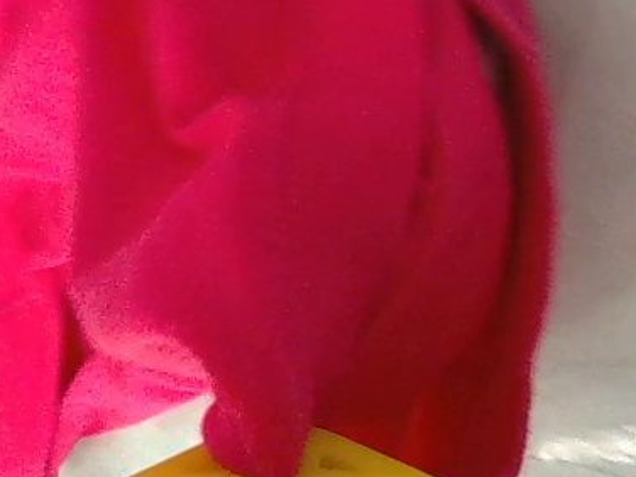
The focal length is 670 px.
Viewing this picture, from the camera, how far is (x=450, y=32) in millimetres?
135

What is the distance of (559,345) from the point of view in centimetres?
16.8

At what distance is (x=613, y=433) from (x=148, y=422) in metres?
0.250

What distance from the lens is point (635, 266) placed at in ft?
0.487

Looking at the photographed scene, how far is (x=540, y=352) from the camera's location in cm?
17.2

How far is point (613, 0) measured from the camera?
13.1cm

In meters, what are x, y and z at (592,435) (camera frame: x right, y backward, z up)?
(0.068, -0.171, -0.049)

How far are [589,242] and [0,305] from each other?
0.901 ft

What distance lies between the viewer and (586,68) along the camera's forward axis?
140 millimetres

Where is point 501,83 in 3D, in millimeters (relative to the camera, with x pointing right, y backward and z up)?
(39, -143, 33)

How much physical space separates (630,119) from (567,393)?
0.233ft

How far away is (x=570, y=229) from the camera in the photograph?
155mm

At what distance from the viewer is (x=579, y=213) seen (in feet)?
0.499

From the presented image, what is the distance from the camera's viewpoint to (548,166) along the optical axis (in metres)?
0.141

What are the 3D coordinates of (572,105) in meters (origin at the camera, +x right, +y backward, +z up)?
(0.054, -0.144, 0.028)
